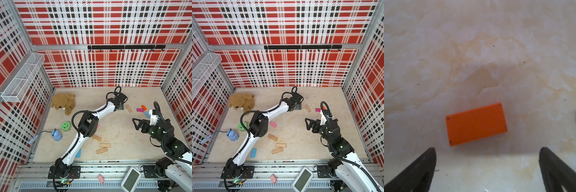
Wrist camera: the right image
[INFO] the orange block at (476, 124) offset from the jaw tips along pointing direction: 2.8 centimeters.
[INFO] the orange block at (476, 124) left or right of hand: Left.
